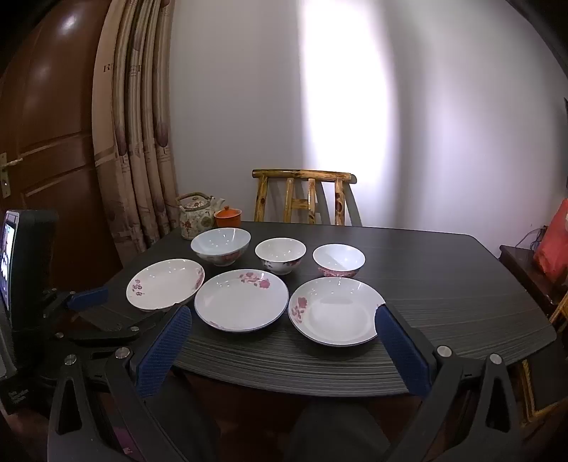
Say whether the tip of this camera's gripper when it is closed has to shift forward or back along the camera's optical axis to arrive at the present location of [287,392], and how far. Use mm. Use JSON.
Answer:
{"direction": "forward", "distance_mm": 106}

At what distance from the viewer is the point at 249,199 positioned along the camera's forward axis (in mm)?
979

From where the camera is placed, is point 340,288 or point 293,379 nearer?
point 293,379

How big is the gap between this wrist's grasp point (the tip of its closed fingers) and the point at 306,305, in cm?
26.5

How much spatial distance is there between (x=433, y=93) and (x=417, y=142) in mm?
242

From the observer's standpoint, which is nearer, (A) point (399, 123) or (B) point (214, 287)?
(B) point (214, 287)

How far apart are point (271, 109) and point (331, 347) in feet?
2.802

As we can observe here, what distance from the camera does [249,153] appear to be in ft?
2.913

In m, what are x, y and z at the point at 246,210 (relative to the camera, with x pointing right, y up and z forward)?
(-0.168, 0.143, 1.006)

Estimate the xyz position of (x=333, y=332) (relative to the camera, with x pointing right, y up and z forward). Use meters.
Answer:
(0.083, -0.147, 0.326)

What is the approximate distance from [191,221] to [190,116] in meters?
0.621

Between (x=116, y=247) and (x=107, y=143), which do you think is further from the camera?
(x=116, y=247)

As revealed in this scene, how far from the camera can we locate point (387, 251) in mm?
559

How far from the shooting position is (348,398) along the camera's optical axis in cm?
22.3

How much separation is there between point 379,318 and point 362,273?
40.2cm

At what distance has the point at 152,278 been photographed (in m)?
0.443

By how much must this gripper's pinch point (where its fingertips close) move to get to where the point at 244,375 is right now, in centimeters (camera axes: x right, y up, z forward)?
(-5.5, -14.9, 13.1)

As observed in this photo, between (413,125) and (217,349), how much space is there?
936mm

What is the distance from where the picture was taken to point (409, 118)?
2.120 feet

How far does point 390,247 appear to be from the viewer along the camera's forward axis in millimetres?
576

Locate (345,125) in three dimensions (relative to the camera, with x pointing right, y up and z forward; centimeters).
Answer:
(24.4, 44.2, 73.7)

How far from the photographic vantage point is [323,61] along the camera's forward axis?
63.7 cm

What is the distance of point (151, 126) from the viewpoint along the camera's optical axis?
0.823 metres

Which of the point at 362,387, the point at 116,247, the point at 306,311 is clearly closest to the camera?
the point at 362,387

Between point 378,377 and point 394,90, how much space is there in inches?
35.61

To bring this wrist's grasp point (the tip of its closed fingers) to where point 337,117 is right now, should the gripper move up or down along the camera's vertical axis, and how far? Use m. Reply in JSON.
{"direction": "up", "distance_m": 0.513}

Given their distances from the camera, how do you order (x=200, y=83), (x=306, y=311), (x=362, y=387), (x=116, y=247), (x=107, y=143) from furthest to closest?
(x=116, y=247), (x=200, y=83), (x=107, y=143), (x=306, y=311), (x=362, y=387)
